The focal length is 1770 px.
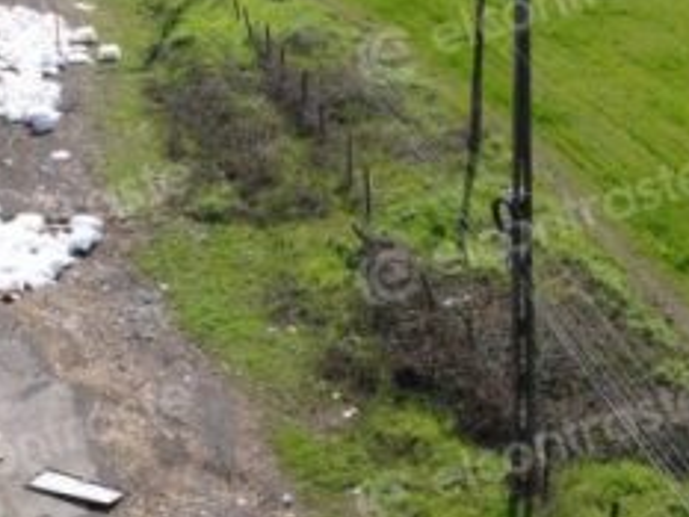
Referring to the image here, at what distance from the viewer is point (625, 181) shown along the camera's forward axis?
4349 centimetres

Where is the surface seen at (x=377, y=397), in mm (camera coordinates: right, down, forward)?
(591, 2577, 32864)

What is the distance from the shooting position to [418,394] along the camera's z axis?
3284 centimetres

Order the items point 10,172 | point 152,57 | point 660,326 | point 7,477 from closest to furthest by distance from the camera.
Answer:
point 7,477
point 660,326
point 10,172
point 152,57

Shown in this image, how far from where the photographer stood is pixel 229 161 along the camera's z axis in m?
43.1

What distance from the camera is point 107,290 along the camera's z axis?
37276 millimetres

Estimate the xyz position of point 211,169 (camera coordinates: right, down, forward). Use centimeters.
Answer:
(-325, -216, 4298)

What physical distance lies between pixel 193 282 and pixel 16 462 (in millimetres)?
7923

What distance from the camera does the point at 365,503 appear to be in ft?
98.0

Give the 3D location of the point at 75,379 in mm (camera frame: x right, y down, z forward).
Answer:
(-5152, 2319, 33618)

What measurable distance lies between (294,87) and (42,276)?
1266 centimetres

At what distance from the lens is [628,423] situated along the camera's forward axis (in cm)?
3179

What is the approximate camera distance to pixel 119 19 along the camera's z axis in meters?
55.2

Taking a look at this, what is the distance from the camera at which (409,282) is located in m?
36.6

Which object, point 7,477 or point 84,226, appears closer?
point 7,477

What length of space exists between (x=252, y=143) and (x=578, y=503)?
1716cm

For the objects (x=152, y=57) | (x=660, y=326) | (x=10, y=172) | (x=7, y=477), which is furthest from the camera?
(x=152, y=57)

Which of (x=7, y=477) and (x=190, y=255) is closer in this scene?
(x=7, y=477)

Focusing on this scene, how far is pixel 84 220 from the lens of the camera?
4000 centimetres

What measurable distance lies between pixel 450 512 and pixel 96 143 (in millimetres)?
19220

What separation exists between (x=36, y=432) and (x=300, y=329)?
20.6 feet

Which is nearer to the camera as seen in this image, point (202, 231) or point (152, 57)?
point (202, 231)

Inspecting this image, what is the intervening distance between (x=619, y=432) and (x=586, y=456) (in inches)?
39.4
